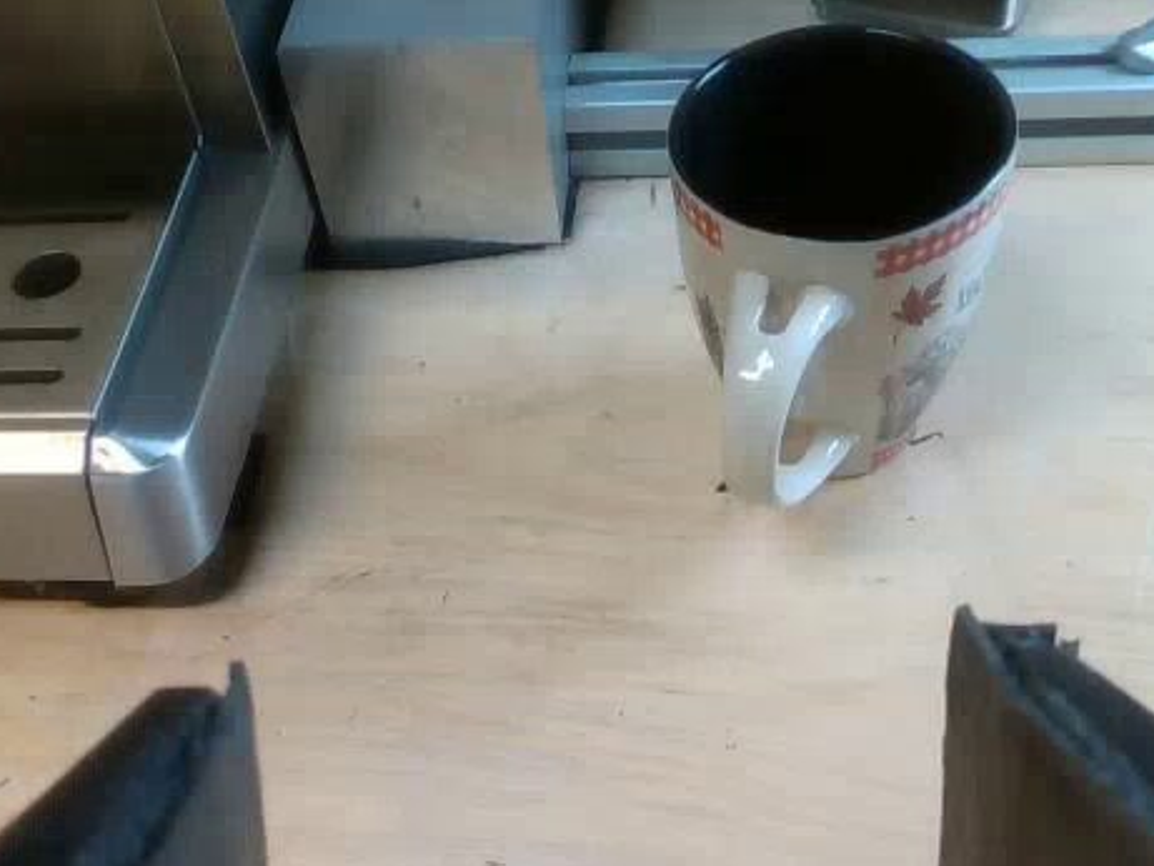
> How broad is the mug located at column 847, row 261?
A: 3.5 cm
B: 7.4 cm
B
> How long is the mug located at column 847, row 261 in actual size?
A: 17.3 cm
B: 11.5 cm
B
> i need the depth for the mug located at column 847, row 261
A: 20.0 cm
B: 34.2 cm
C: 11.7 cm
B
